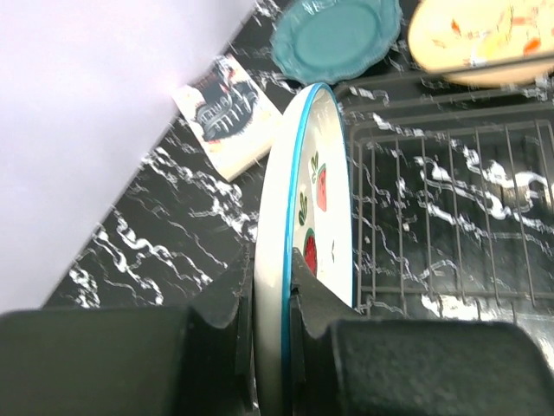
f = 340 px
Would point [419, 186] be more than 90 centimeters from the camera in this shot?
no
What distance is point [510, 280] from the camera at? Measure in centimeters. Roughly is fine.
36 centimeters
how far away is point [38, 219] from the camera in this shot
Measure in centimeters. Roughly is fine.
50 centimeters
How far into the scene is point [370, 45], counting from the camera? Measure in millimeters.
504 millimeters
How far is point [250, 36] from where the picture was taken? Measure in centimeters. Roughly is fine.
62 centimeters
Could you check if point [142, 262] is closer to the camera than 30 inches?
yes
